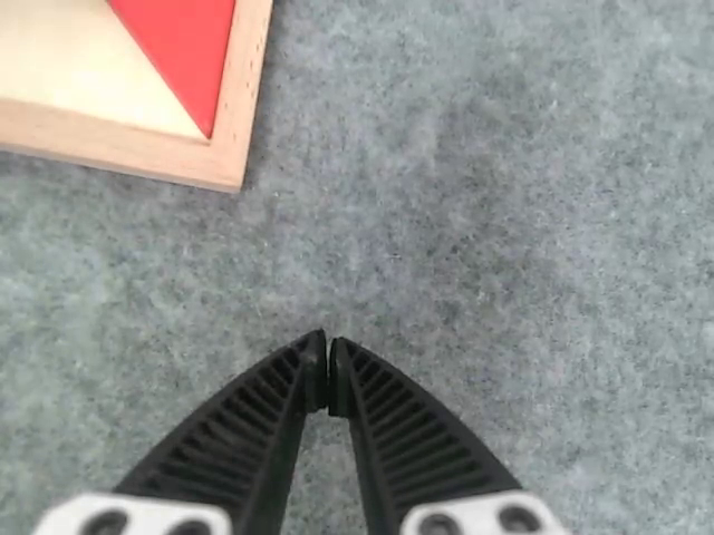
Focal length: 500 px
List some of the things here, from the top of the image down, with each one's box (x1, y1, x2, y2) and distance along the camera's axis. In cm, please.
1. red triangle puzzle piece: [109, 0, 235, 138], 12.8 cm
2. wooden puzzle tray: [0, 0, 272, 191], 12.5 cm

